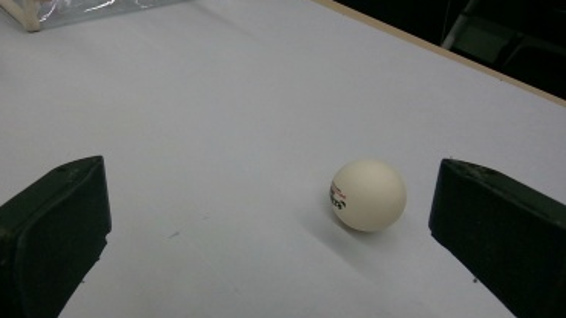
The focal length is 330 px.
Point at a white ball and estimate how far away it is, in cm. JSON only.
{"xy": [369, 187], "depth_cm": 16.9}
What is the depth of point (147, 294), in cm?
14.9
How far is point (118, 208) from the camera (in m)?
0.180
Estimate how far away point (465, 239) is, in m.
0.080
